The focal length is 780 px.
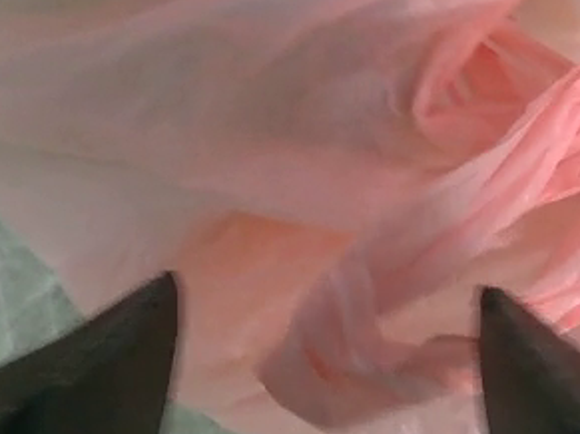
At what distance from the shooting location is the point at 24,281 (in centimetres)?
27.0

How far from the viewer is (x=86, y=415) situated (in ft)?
0.345

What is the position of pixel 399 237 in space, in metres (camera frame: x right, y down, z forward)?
(0.020, 0.004, 0.142)

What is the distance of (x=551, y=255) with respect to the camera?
0.497 ft

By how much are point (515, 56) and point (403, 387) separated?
7.6cm

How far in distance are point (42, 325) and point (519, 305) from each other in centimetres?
19.4

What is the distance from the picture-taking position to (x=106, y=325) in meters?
0.121

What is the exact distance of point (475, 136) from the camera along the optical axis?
6.59 inches

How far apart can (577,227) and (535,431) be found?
5.8 centimetres

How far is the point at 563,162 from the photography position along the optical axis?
0.144m

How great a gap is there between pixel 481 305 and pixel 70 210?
0.161m

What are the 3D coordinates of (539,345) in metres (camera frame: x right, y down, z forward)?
(0.035, 0.018, 0.108)

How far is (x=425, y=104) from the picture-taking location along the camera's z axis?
171mm

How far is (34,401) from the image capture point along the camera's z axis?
0.297ft

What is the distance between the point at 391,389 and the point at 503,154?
4.9cm

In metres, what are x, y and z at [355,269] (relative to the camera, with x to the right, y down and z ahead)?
(0.012, 0.010, 0.144)

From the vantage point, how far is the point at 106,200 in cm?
25.6
